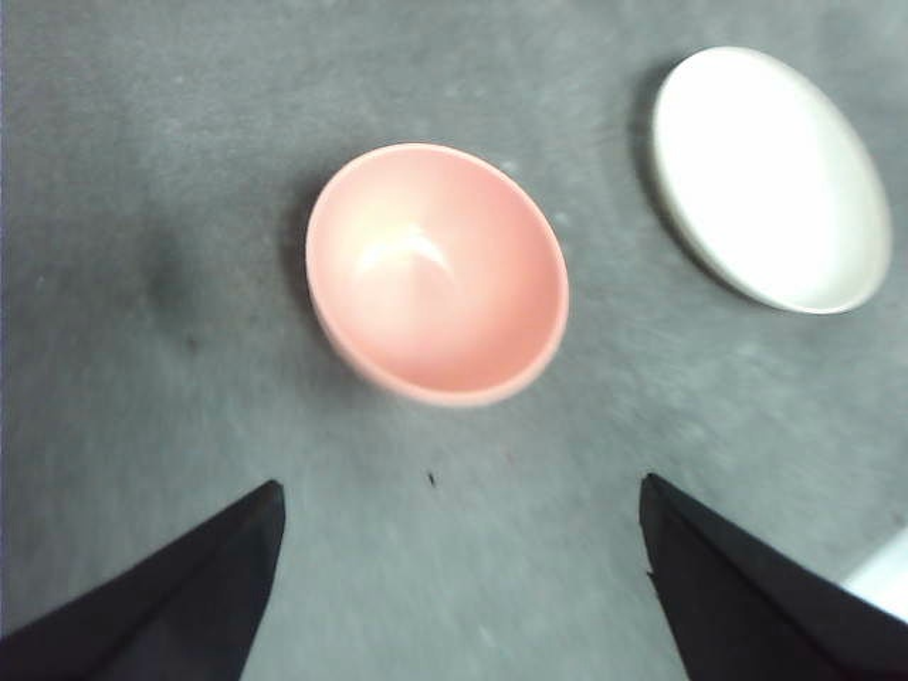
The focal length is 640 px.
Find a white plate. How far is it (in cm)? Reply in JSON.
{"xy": [771, 185], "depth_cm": 46.9}
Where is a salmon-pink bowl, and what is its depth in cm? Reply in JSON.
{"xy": [436, 273], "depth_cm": 33.3}
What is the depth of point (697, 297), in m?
0.412
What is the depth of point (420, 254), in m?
0.333
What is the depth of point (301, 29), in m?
0.355
